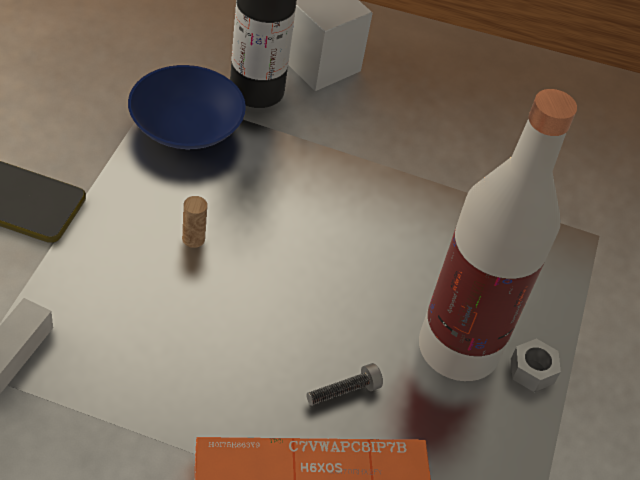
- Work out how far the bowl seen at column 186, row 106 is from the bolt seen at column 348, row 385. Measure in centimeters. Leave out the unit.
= 37.6
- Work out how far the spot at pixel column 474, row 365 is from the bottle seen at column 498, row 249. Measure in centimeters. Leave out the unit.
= 15.6
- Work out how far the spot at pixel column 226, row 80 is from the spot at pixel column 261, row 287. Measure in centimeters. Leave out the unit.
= 25.2
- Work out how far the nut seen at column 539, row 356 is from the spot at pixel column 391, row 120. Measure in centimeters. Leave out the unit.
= 32.4
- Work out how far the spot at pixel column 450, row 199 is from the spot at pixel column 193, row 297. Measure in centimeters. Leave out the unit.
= 29.0
